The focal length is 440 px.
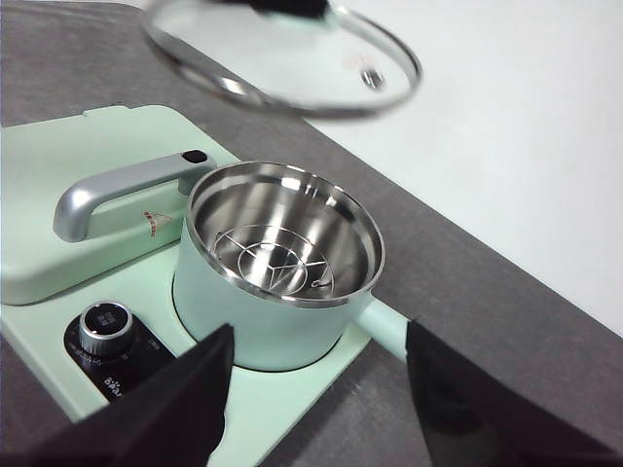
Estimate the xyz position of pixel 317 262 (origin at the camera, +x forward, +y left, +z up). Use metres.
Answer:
(0.394, 0.001, -0.027)

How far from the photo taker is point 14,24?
28.11 inches

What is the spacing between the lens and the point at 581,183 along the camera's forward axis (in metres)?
0.603

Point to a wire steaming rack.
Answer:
(277,258)

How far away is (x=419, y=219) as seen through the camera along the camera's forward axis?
0.691 meters

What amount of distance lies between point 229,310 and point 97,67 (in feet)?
1.926

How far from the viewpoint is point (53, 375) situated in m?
0.284

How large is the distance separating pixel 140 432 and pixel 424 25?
2.288 ft

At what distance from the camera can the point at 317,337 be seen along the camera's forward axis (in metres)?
0.322

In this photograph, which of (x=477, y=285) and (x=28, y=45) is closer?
(x=477, y=285)

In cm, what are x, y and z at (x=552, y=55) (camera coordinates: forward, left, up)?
(57.6, -30.4, 23.0)

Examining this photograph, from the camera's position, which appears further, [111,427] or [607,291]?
[607,291]

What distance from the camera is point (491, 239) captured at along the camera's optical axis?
70.0cm

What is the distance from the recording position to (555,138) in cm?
60.4

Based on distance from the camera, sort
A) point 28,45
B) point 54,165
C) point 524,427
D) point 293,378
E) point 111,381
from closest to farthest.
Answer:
point 524,427, point 111,381, point 293,378, point 54,165, point 28,45

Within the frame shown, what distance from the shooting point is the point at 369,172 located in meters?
0.753

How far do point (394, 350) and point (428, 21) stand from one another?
52.0 centimetres

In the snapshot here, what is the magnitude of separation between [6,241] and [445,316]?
0.451 m
